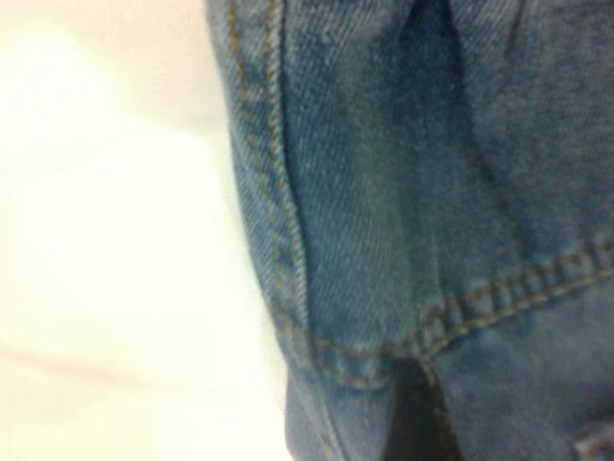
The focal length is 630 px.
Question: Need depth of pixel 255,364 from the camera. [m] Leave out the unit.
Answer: 0.19

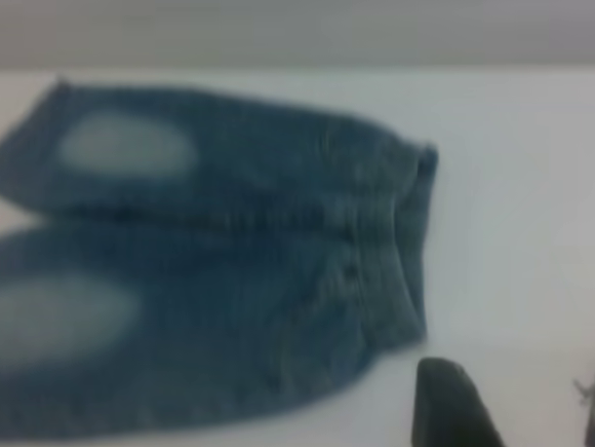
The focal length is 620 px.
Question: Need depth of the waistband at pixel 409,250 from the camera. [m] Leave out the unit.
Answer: 0.55

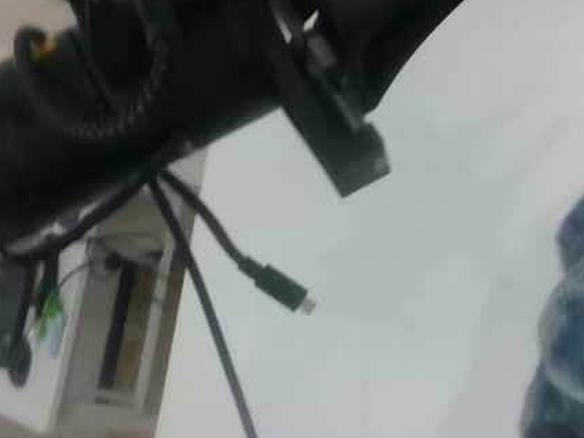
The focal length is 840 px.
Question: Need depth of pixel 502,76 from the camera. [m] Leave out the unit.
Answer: 0.52

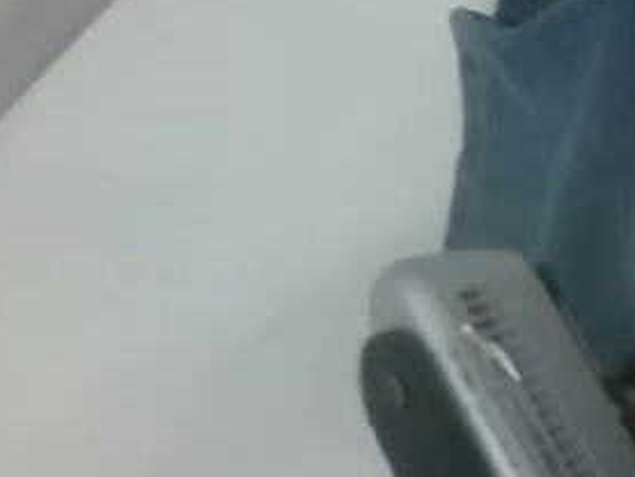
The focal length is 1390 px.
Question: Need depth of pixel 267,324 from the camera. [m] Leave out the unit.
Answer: 0.60

